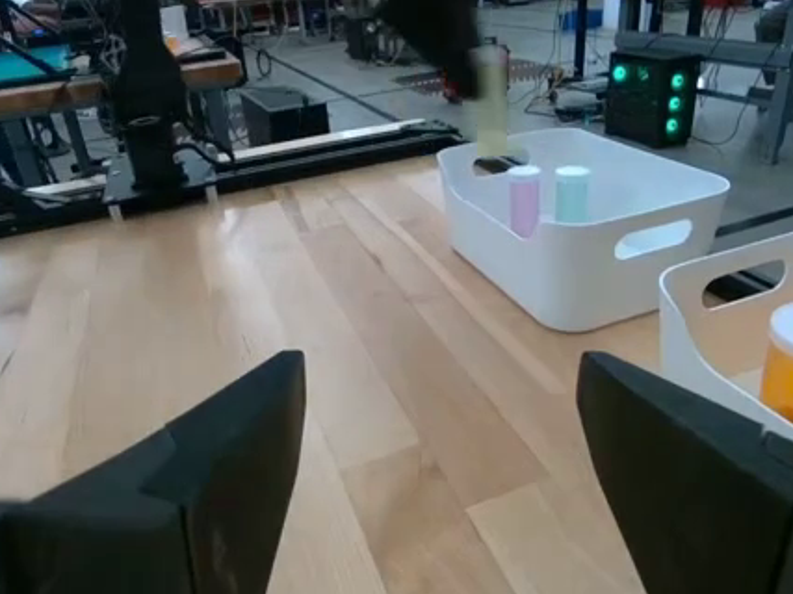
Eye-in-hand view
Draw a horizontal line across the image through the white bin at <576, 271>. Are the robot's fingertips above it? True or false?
False.
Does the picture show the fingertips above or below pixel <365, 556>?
Above.
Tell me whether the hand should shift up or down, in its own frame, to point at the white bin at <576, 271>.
Down.
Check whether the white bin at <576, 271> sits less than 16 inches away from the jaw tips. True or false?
True.
